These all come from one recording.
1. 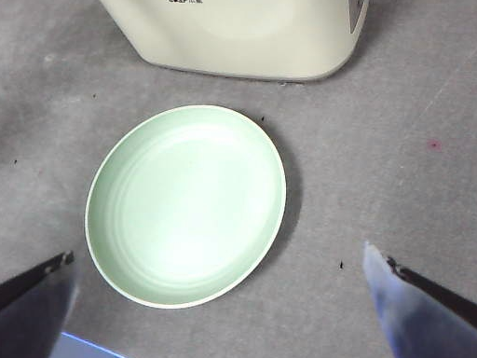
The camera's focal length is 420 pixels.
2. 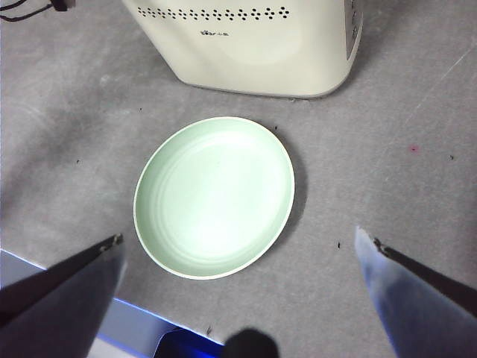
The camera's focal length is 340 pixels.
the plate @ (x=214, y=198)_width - 198 mm
